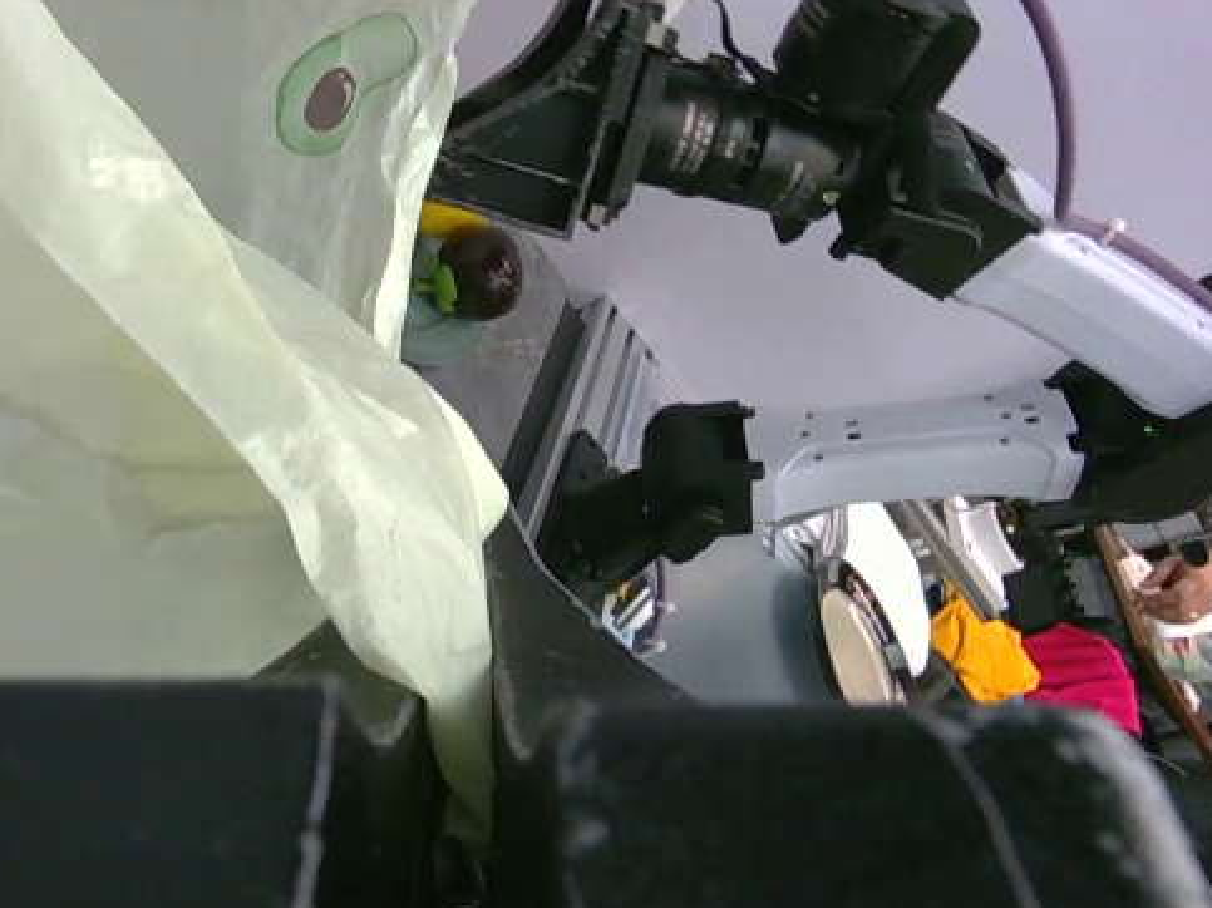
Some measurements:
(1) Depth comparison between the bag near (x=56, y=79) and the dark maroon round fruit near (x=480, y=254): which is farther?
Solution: The dark maroon round fruit is deeper.
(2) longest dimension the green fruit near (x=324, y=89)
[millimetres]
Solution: My estimate is 26 millimetres.
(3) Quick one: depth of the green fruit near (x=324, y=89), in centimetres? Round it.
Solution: Estimated at 15 centimetres.
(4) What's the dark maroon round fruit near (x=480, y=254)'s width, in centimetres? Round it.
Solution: Roughly 5 centimetres.
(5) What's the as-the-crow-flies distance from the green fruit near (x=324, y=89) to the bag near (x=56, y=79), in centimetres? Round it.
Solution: Just about 8 centimetres.
